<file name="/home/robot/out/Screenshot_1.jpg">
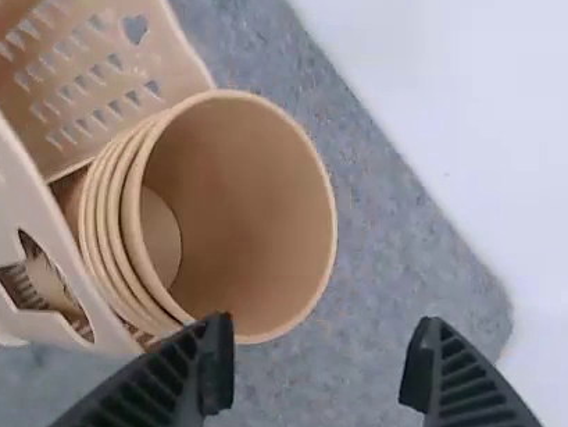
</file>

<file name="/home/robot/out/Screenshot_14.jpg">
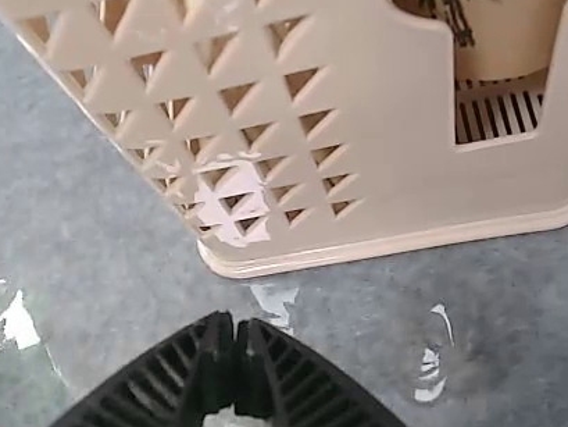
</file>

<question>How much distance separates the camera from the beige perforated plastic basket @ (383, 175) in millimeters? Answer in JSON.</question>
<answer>{"estimate_mm": 181}</answer>
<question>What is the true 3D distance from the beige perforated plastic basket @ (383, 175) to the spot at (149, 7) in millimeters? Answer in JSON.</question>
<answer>{"estimate_mm": 85}</answer>
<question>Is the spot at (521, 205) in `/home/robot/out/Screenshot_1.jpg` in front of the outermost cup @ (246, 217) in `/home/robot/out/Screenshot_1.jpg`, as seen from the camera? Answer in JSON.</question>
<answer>{"estimate": false}</answer>
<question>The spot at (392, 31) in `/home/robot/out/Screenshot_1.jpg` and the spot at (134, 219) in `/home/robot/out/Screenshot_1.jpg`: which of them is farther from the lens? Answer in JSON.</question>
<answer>{"estimate": "spot at (392, 31) in `/home/robot/out/Screenshot_1.jpg`"}</answer>
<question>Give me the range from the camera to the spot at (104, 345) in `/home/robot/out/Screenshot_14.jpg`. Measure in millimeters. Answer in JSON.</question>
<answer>{"estimate_mm": 236}</answer>
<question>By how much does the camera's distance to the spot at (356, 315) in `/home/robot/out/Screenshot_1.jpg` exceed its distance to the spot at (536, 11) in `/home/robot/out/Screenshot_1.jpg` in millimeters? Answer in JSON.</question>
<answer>{"estimate_mm": 90}</answer>
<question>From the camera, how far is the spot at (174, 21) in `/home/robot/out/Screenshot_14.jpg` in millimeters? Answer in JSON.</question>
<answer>{"estimate_mm": 127}</answer>
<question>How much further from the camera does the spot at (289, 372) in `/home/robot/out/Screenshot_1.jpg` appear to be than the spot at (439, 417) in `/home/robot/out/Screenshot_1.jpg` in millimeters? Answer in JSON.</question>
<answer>{"estimate_mm": 352}</answer>
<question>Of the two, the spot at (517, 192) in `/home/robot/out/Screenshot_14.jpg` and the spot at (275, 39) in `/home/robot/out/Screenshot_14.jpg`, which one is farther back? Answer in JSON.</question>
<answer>{"estimate": "spot at (517, 192) in `/home/robot/out/Screenshot_14.jpg`"}</answer>
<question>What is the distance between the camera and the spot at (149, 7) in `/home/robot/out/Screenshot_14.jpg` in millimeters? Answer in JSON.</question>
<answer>{"estimate_mm": 123}</answer>
